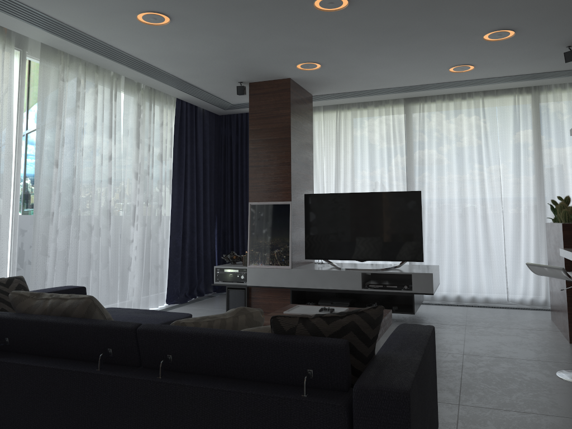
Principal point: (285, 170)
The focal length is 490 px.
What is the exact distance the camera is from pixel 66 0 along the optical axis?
11.4 feet

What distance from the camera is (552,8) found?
3.65 metres

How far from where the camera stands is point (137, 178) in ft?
17.7

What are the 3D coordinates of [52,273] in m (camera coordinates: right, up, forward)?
(-2.05, -0.91, 4.34)

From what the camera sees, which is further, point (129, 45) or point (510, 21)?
point (129, 45)

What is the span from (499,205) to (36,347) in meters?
5.24

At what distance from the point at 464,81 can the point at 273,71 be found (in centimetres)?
217

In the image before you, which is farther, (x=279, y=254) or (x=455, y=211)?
(x=455, y=211)

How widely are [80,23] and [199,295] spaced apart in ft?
12.9

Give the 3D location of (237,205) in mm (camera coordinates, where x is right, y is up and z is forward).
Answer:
(-691, -506, 7061)

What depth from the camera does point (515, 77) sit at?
5427 mm

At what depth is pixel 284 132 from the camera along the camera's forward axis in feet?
17.5

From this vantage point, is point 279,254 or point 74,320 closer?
point 74,320

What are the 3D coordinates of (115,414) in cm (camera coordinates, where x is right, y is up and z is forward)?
(-62, -89, 180)

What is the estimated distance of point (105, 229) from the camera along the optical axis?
498cm

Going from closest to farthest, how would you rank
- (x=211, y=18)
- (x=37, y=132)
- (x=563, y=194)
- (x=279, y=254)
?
1. (x=211, y=18)
2. (x=37, y=132)
3. (x=279, y=254)
4. (x=563, y=194)

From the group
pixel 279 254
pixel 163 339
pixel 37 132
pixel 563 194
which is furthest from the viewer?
pixel 563 194

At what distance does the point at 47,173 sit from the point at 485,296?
4943 mm

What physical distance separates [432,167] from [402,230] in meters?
1.57

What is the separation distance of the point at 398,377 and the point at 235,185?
18.4 feet

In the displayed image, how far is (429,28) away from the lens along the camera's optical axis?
4013mm

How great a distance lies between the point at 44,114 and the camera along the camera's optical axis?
4334mm

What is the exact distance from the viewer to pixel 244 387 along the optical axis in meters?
1.67
